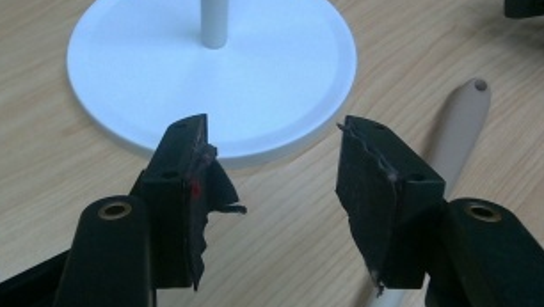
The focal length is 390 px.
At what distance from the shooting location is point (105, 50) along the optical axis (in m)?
0.266

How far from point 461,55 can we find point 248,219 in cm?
22.2

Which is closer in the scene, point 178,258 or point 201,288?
point 178,258

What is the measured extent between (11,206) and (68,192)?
0.103ft

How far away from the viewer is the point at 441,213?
3.05 inches

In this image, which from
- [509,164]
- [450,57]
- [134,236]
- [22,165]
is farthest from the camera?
[450,57]

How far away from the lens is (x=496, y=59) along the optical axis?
318mm

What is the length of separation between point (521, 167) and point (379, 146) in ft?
0.714

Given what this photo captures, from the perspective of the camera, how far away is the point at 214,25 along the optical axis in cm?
26.3

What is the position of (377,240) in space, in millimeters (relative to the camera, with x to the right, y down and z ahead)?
(22, 19, 86)

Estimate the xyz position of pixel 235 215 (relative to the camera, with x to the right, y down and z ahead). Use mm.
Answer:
(-21, 35, 221)

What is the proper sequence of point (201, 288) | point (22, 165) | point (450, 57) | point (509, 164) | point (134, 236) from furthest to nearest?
point (450, 57), point (509, 164), point (22, 165), point (201, 288), point (134, 236)

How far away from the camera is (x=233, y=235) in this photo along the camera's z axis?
21.5 cm

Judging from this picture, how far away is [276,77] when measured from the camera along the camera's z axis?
0.270m

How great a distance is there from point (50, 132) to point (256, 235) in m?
0.148

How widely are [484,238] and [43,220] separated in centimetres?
21.5

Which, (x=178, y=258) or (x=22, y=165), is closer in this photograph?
(x=178, y=258)

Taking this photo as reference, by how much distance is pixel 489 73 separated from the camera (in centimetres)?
30.8

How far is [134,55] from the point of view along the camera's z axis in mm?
267

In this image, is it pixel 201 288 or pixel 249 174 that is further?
pixel 249 174

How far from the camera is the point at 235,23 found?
0.297m

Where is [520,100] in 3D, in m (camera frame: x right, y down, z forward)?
(0.180, -0.039, 0.295)

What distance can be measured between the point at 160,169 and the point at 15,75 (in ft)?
0.812
